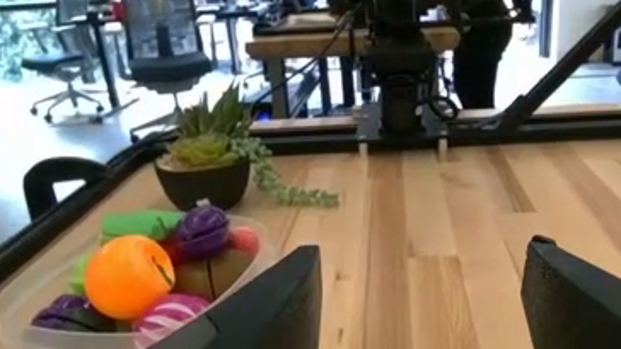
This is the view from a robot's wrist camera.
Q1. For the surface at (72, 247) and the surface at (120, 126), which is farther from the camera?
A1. The surface at (120, 126)

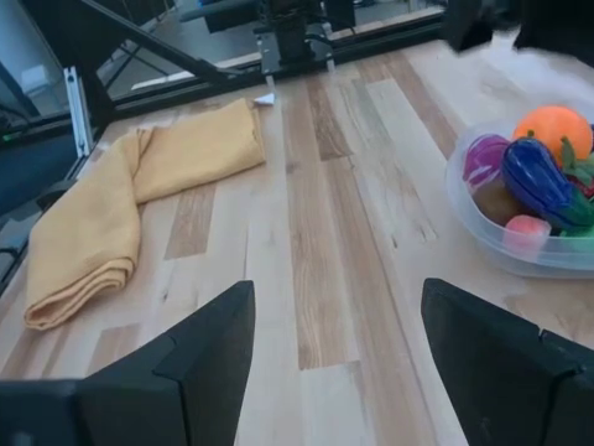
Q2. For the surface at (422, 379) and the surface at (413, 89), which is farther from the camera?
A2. The surface at (413, 89)

